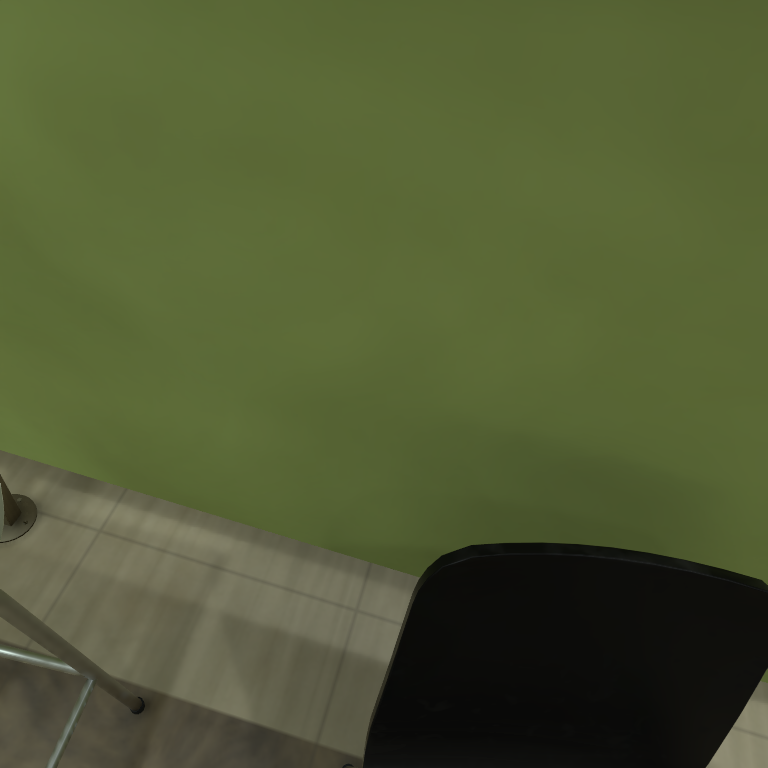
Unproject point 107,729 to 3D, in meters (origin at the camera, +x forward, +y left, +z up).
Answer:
(1.224, 0.512, -0.640)

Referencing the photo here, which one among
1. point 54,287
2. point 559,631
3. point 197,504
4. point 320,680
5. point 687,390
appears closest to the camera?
point 687,390

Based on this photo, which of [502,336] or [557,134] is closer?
[557,134]

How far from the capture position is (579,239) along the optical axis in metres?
0.596

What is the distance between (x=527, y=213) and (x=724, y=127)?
0.164 metres

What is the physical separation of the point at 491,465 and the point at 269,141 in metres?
0.484

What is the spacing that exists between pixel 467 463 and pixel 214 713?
786 millimetres

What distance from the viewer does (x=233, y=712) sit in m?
1.269

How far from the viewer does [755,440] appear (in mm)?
715

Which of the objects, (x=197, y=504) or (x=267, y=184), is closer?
(x=267, y=184)

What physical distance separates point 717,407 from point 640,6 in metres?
0.411

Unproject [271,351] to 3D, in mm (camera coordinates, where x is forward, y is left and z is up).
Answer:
(812, 138, 40)

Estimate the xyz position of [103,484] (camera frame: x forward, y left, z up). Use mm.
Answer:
(1554, 660, -236)

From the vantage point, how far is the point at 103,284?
0.803m

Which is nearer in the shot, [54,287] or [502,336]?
[502,336]

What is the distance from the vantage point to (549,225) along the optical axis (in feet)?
1.949

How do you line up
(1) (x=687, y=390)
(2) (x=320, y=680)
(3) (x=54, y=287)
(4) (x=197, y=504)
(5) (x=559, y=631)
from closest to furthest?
(1) (x=687, y=390) → (5) (x=559, y=631) → (3) (x=54, y=287) → (4) (x=197, y=504) → (2) (x=320, y=680)

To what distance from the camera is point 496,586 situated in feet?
2.265

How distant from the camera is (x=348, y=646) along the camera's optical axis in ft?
4.523

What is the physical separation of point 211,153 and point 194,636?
105.6 centimetres

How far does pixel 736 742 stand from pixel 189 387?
4.274 ft

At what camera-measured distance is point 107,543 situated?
1.460 metres

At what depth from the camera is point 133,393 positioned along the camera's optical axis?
955 mm
